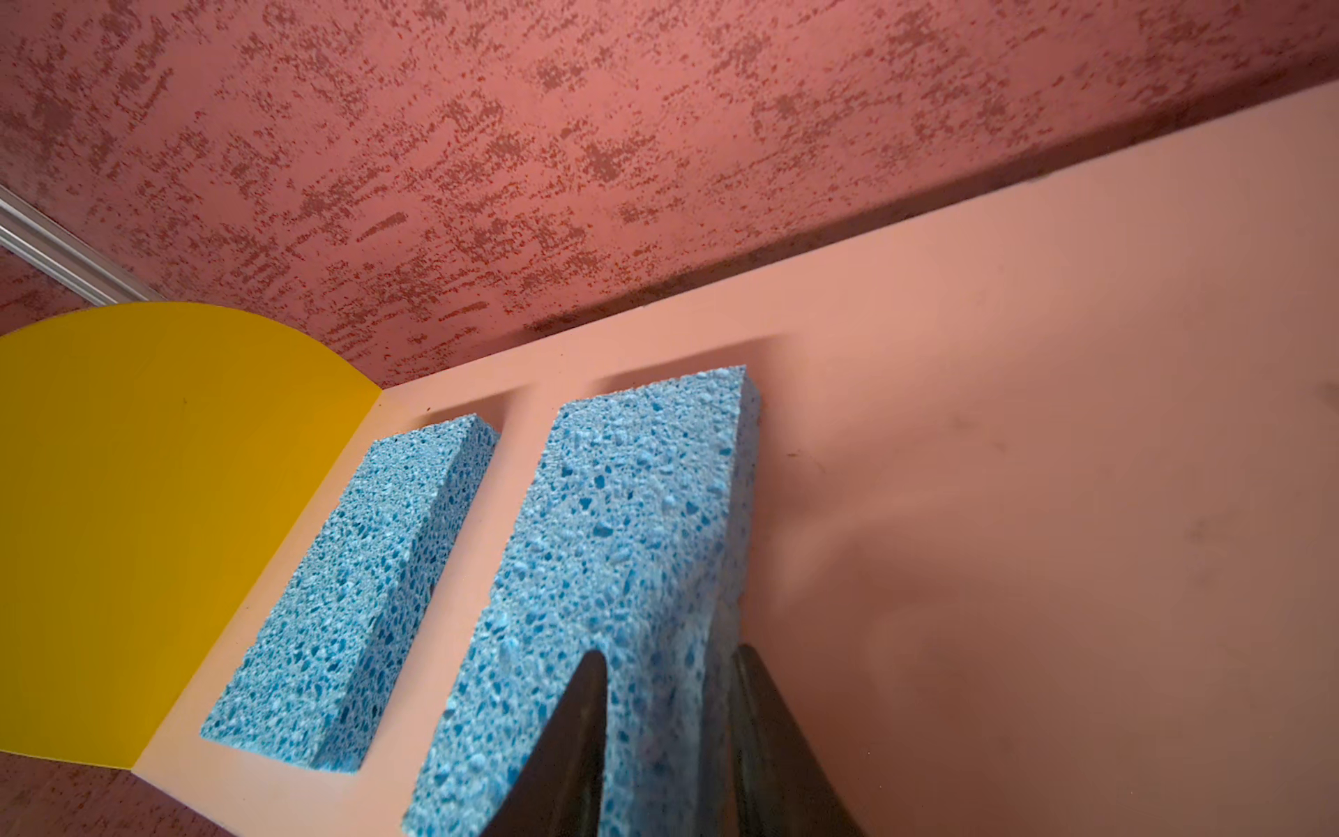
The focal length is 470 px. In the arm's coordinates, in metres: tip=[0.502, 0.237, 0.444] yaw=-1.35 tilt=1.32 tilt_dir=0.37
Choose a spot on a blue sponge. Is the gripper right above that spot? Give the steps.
Blue sponge: at (304, 699)
Spot straight below the gripper: (666, 682)
Offset right in the picture ~ -0.130 m
Offset up in the picture ~ 0.016 m, after correcting for the viewing angle (in raw pixels, the point is below the landing spot)
Picture right, in the arm's axes = (cos(yaw), sin(yaw)) = (cos(-1.35), sin(-1.35)) = (0.219, -0.976)
Picture up, in the arm's axes = (-sin(yaw), cos(yaw)) = (0.976, 0.219)
Move = offset right * picture right + offset up * picture up = -0.130 * (0.219, -0.976) + 0.016 * (0.976, 0.219) = (-0.013, 0.130) m
Target = tip + move = (0.502, 0.237) + (-0.013, 0.130) = (0.489, 0.367) m
Length of the move = sqrt((-0.013)**2 + 0.130**2) = 0.131 m
Lined up (within 0.02 m)? 0.131 >= 0.02, so no
